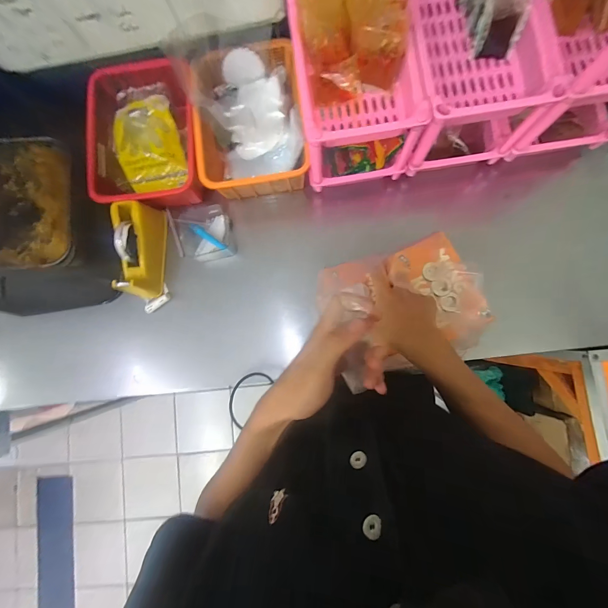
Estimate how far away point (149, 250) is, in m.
0.572
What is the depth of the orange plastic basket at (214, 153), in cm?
60.6
